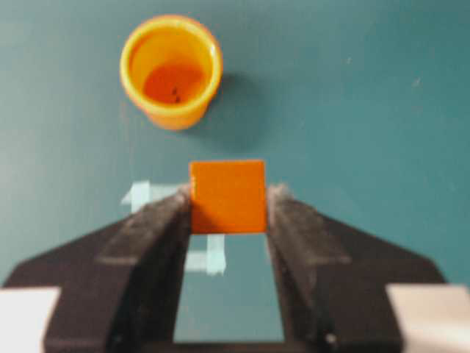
The small orange block sits 15.4 centimetres from the camera.
The small orange block is roughly 2.4 centimetres across.
